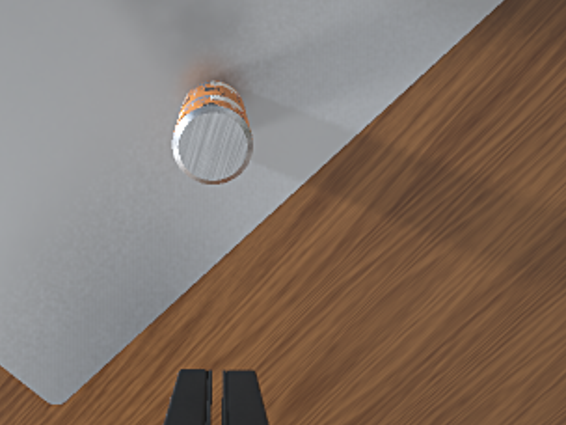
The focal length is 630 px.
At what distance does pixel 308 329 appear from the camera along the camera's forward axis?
0.611 metres

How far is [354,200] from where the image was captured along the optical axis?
1.881 feet

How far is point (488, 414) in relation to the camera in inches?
26.11

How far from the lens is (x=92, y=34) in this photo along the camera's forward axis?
0.502 meters

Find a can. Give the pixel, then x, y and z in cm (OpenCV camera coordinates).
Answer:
[213,135], at (-4.6, -5.0, 40.5)

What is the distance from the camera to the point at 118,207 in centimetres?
55.1
